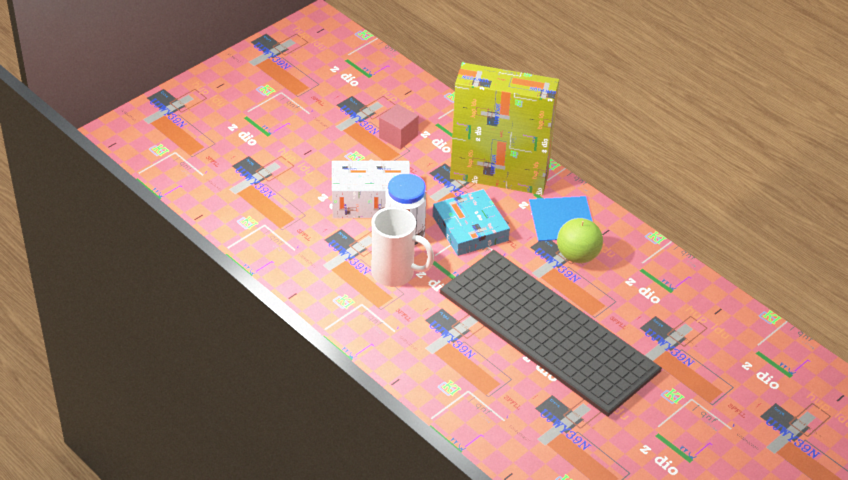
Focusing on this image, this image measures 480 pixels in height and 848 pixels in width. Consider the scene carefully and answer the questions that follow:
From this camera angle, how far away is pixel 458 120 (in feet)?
9.19

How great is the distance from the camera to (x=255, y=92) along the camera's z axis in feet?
9.99

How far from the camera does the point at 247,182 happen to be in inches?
113.28

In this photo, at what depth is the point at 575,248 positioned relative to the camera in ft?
8.92

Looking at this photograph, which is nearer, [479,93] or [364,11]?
[479,93]

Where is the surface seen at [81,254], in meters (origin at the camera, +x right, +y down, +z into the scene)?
(-0.590, 0.025, 2.865)

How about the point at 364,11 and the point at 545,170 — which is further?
the point at 364,11

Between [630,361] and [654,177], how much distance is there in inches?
61.72

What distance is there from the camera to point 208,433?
2834 mm

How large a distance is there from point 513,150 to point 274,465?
0.66 meters

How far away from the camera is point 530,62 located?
4.40 metres

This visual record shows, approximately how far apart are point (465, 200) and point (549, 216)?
0.15m

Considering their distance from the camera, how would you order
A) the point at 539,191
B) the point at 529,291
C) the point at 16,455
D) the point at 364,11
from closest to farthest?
1. the point at 529,291
2. the point at 539,191
3. the point at 16,455
4. the point at 364,11

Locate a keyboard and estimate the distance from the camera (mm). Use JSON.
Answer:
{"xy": [551, 332], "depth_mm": 2632}

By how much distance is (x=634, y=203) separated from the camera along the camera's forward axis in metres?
4.04

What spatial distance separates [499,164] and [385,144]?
0.752ft

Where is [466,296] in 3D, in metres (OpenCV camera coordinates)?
(0.069, 0.091, 2.683)

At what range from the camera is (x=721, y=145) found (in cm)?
419.5
